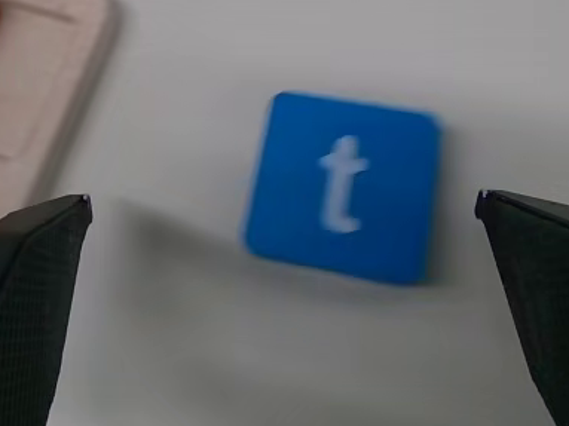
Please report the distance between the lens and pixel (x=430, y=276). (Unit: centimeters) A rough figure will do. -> 12 centimeters.
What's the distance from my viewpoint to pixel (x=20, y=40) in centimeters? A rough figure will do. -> 13 centimeters.
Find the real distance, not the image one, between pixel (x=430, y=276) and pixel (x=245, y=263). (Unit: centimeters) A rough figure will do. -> 4 centimeters.
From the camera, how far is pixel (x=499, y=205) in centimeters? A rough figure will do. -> 10 centimeters.
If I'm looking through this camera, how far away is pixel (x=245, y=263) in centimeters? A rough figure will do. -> 12 centimeters.
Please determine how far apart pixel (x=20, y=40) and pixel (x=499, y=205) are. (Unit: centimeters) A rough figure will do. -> 11 centimeters.
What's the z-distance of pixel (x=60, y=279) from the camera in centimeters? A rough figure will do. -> 9 centimeters.
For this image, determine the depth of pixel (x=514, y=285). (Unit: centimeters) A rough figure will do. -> 10 centimeters.
